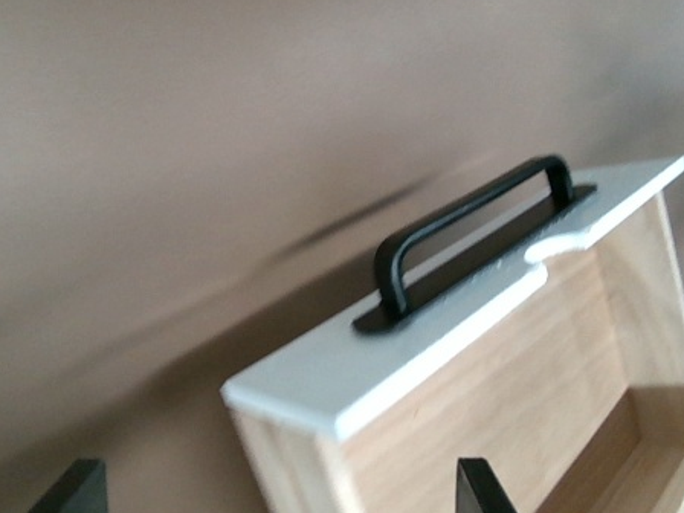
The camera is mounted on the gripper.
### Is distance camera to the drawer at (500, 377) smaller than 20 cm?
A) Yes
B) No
B

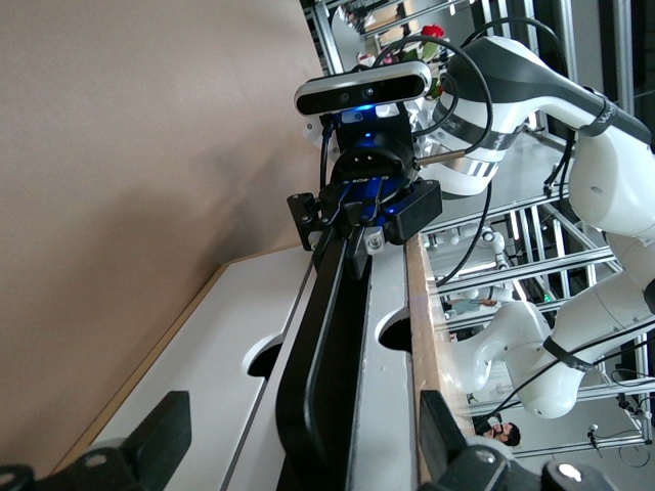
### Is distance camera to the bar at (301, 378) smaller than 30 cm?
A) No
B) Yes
B

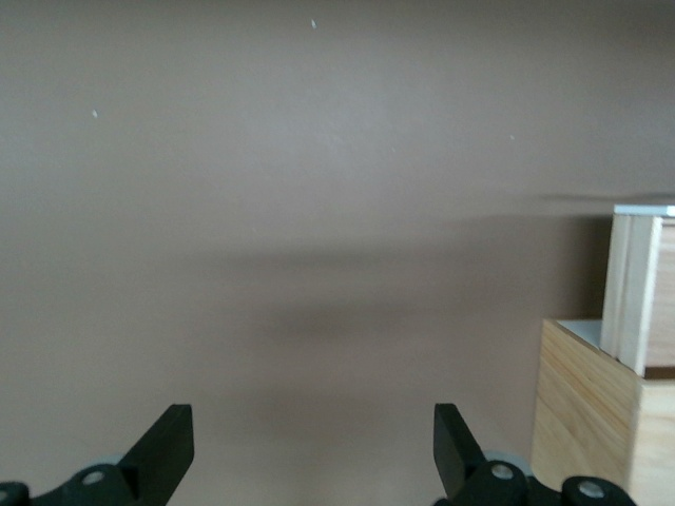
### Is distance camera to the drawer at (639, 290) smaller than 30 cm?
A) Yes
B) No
B

